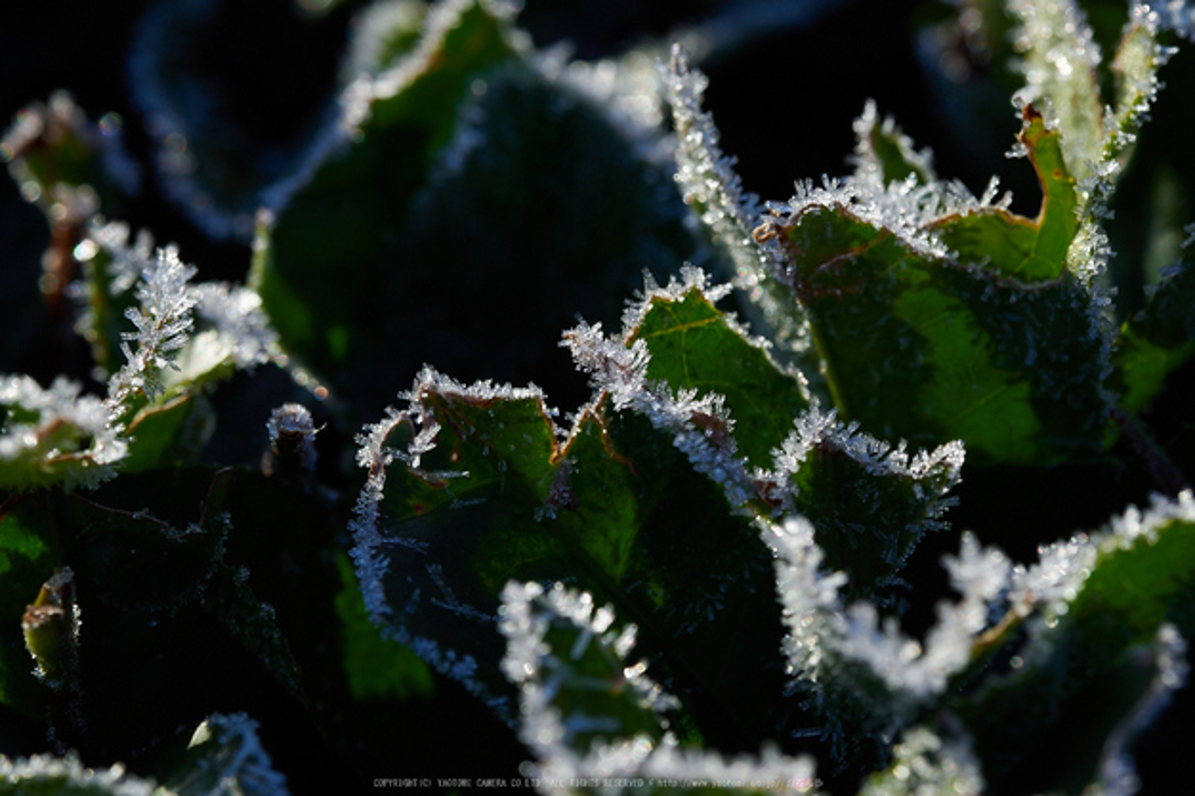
Q1. Would a ruler show the green leaf @ (548, 529) as wider than 5 centimetres? Write 1 for yes and 0 for no.
A1. 0

